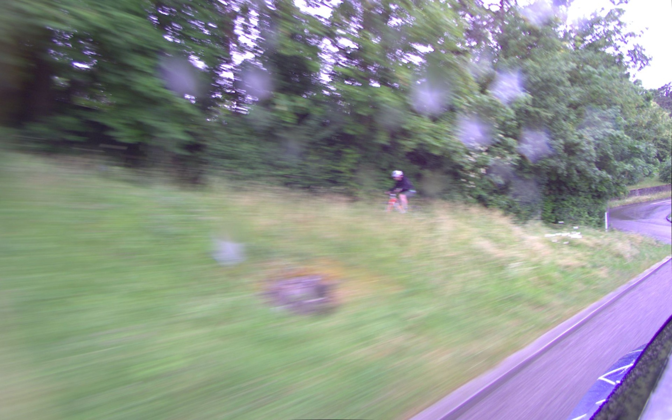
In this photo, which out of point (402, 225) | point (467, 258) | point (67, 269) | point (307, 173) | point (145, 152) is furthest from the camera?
point (145, 152)

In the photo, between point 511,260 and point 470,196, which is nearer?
point 511,260

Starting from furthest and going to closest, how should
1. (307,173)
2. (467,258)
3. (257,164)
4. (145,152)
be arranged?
(145,152) > (307,173) > (257,164) > (467,258)

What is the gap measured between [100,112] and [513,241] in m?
10.4

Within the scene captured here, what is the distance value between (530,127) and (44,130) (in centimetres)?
1934

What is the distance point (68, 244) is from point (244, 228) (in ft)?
7.72

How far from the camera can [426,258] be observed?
265 inches

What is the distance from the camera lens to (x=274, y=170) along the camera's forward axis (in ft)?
33.5

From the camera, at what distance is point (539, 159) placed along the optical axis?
593 inches

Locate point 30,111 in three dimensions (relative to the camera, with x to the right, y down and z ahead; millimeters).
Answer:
(-8308, -2506, 9594)

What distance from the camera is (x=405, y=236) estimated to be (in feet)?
24.3

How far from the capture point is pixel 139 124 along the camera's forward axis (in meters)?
9.22

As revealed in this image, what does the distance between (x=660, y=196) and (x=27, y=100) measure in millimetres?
56072

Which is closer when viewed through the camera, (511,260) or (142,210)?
(142,210)

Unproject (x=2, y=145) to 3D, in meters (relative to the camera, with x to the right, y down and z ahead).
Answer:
(-7.39, -1.31, 7.80)

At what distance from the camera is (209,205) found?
6041 millimetres

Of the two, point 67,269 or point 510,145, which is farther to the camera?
point 510,145

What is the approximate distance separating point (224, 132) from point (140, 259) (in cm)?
633

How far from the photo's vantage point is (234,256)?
504 centimetres

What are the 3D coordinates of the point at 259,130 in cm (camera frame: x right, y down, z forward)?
(-212, -216, 1024)

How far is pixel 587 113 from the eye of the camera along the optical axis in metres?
17.1

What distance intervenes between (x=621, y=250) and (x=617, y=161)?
11.2 meters

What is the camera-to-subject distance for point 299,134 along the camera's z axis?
1036cm
